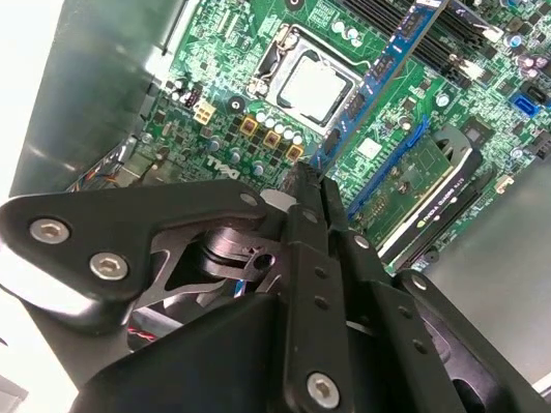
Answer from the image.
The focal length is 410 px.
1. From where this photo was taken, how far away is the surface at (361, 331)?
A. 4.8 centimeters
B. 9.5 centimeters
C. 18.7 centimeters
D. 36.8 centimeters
B
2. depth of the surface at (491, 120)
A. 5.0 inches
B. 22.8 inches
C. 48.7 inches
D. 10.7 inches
D
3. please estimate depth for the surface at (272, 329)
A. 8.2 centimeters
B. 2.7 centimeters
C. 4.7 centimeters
A
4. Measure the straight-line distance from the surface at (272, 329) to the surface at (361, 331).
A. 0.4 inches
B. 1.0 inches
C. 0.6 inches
B
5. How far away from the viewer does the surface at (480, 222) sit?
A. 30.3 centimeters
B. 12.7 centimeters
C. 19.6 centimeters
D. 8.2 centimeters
A
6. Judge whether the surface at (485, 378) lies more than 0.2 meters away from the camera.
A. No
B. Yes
A
